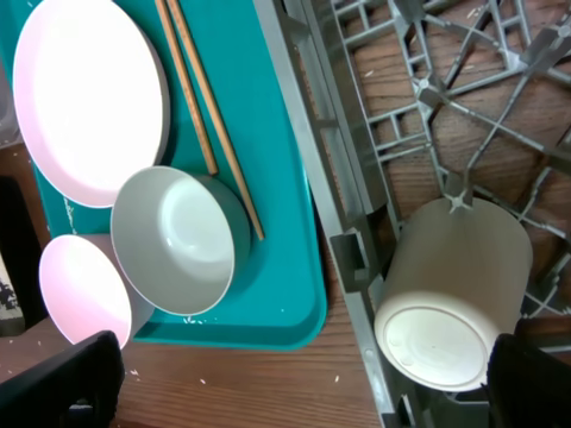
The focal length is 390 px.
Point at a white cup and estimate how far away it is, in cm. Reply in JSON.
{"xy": [449, 315], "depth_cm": 15.8}
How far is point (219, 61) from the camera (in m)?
0.302
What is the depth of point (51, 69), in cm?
36.1
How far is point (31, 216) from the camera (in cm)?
43.6
